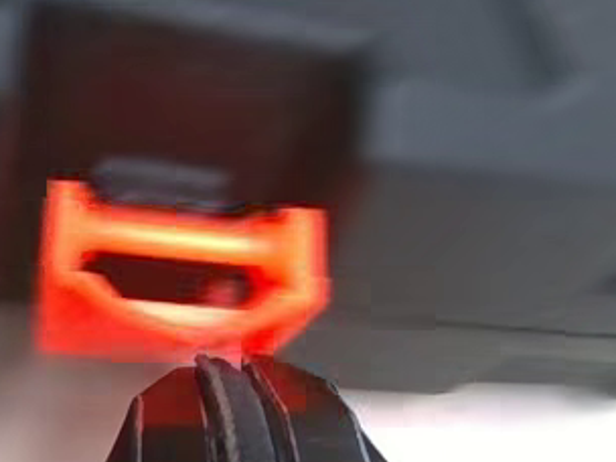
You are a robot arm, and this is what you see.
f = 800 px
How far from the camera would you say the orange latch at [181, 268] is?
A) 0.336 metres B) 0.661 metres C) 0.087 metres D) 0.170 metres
C)
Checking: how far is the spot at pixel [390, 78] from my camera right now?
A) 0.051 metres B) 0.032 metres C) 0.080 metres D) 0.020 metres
C)
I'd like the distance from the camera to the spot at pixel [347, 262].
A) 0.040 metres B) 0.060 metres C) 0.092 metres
C)
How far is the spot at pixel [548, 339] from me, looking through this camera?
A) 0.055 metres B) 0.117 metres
B)
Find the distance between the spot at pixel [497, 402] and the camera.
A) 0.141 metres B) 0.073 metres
A)
